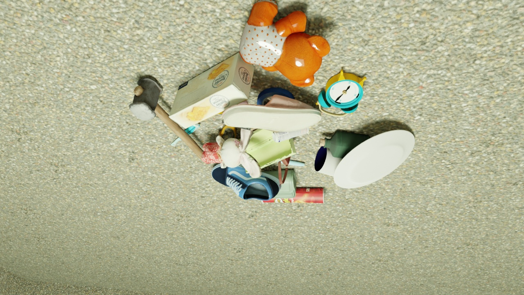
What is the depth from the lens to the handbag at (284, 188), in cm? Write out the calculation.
Edge pixels: (262, 174), (295, 174)
Actual size across the line of sight ≈ 10.9 cm
Size in the image = 295 - 262 = 33 px
Focal length ≈ 380 px
Depth = focal length * actual size / size in the image = 380 * 10.9 / 33 = 125.5 cm
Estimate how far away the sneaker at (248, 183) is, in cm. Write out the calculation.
Edge pixels: (211, 173), (277, 193)
Actual size across the line of sight ≈ 21.3 cm
Size in the image = sqrt((277 - 211)^2 + (193 - 173)^2) = 69 px
Depth = focal length * actual size / size in the image = 380 * 21.3 / 69 = 117.3 cm
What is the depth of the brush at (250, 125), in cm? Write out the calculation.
Edge pixels: (222, 121), (284, 124)
Actual size across the line of sight ≈ 15.9 cm
Size in the image = sqrt((284 - 222)^2 + (124 - 121)^2) = 62 px
Depth = focal length * actual size / size in the image = 380 * 15.9 / 62 = 97.5 cm
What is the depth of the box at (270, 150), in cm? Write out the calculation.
Edge pixels: (245, 150), (295, 150)
Actual size across the line of sight ≈ 14.6 cm
Size in the image = 295 - 245 = 50 px
Depth = focal length * actual size / size in the image = 380 * 14.6 / 50 = 111.0 cm
